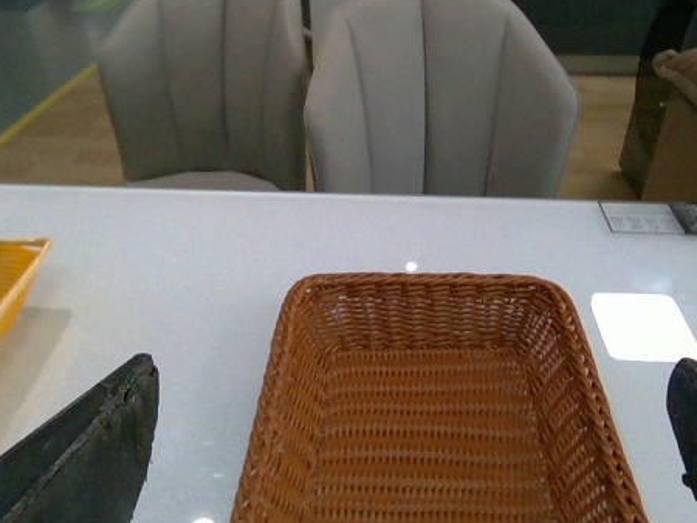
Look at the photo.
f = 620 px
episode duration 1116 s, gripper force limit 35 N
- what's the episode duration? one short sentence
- The episode duration is 1116 s.
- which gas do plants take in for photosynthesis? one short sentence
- Plants take in carbon dioxide for photosynthesis.
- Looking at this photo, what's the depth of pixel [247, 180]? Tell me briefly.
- Estimated at 55.9 inches.
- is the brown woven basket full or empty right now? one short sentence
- The brown woven basket is empty.
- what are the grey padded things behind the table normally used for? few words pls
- sitting on
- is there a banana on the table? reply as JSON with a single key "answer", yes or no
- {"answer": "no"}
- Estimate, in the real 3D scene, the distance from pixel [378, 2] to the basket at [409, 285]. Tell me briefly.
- Around 24.5 inches.
